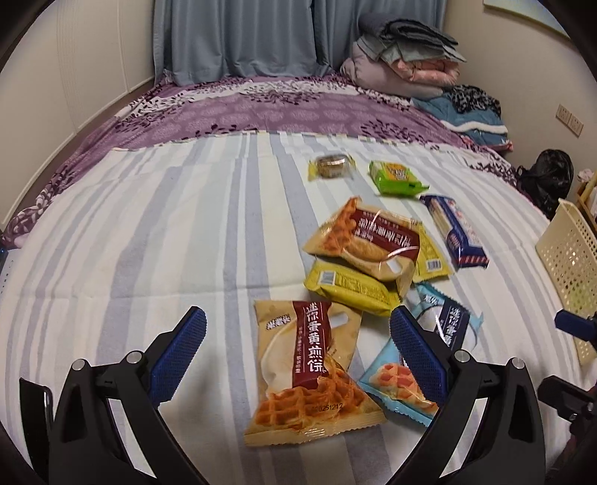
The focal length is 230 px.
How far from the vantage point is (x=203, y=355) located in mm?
146

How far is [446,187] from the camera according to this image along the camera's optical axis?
0.332 metres

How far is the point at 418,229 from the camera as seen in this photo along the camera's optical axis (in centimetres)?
18.5

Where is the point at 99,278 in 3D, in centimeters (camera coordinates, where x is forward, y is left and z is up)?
(17.5, 20.8, -3.6)

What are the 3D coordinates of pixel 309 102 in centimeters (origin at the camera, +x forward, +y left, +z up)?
(77.7, -5.3, 55.9)

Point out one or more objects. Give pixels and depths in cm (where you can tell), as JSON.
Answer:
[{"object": "striped white-and-grey bedsheet", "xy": [149, 224], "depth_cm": 23.6}, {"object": "blue curtain", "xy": [239, 37]}, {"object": "folded blankets", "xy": [403, 52]}, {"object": "tan waffle snack packet", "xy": [310, 369], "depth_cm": 11.1}]

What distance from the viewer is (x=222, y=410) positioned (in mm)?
120

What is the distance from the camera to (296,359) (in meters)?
0.118

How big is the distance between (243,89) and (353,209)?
0.982 metres

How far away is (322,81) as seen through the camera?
1037 millimetres

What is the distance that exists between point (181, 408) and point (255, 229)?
182mm

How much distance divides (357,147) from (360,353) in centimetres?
51.8

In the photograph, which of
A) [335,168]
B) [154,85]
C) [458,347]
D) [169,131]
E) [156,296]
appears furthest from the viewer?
[154,85]

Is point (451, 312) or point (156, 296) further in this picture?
point (156, 296)

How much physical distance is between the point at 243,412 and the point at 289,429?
0.142ft

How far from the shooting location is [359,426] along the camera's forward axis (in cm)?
9.6

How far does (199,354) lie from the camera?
0.146 metres
